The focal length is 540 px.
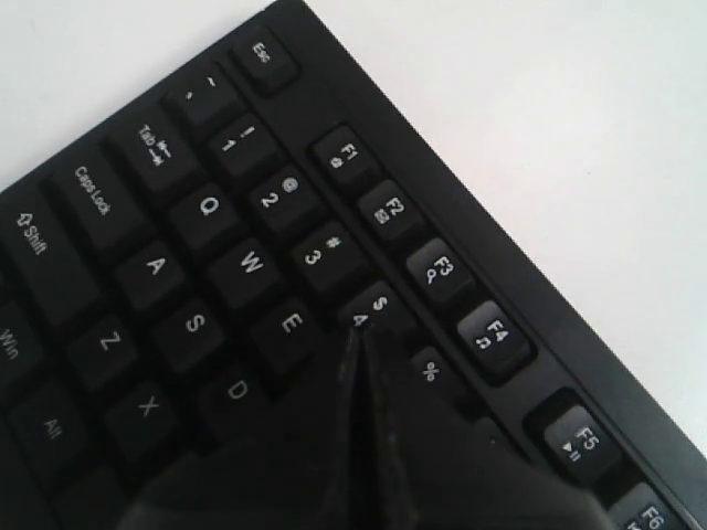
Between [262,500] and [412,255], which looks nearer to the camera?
[262,500]

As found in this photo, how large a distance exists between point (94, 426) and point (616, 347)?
13.2 centimetres

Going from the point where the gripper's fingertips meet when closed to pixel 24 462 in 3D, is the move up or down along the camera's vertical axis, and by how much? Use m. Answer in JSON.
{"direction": "down", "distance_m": 0.018}

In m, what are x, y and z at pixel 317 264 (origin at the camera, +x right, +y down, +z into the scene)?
(-0.009, 0.005, 0.133)

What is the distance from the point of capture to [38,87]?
0.17 m

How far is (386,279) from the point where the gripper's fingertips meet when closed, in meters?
0.03

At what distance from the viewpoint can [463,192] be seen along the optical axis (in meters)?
0.14

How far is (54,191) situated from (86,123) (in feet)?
0.11

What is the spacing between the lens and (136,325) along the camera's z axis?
134 mm

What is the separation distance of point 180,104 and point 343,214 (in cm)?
5.5

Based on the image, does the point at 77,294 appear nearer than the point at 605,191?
Yes

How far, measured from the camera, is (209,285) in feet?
0.44

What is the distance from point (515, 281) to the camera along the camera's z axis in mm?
131

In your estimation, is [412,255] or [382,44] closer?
[412,255]

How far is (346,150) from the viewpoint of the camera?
14.1 centimetres

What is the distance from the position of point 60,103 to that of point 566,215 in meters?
0.16

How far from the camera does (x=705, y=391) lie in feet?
0.47

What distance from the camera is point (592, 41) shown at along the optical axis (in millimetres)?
172

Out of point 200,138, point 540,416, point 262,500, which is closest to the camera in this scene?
point 262,500

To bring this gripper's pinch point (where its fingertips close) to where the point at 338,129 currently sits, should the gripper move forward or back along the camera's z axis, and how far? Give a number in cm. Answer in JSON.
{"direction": "forward", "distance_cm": 2.2}

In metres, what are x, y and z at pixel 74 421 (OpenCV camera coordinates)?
(-0.066, 0.042, 0.130)

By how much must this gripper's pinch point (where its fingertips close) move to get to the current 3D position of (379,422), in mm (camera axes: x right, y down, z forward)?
(2, -8, -41)

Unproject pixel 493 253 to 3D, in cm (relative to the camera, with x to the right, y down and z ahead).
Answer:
(3.4, 0.3, 13.3)

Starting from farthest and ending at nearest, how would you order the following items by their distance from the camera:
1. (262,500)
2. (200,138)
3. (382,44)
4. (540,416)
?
(382,44), (200,138), (540,416), (262,500)

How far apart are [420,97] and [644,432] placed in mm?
108

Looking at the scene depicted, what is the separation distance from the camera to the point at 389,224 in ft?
0.44

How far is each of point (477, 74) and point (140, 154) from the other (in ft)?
0.34
